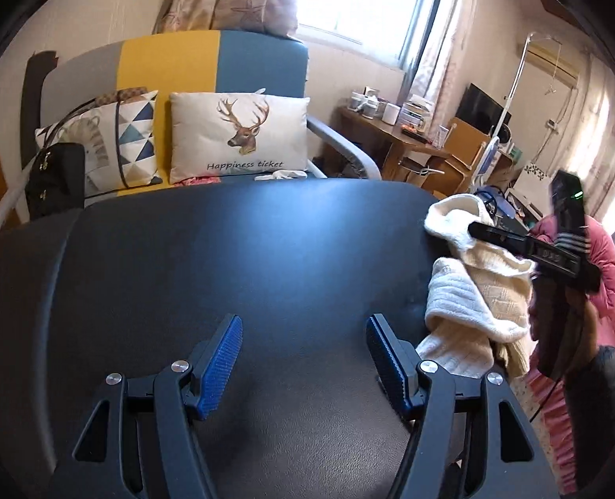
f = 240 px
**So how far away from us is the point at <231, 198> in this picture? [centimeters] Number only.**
39.5

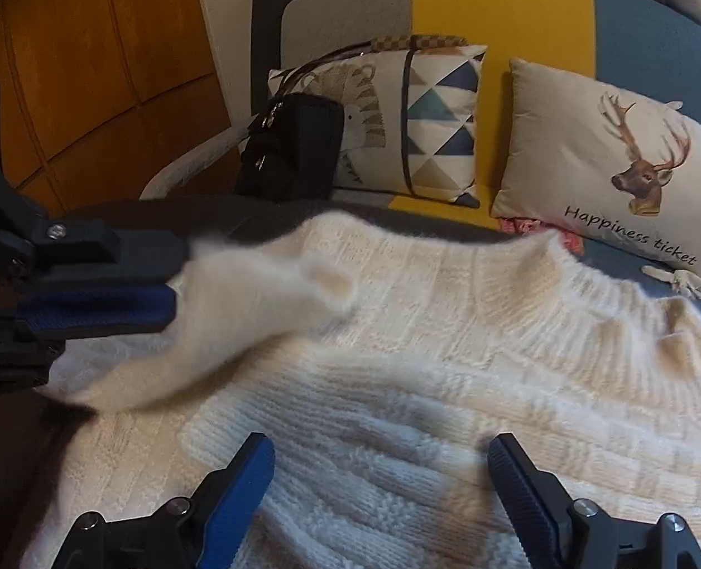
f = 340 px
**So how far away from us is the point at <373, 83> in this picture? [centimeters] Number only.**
57.0

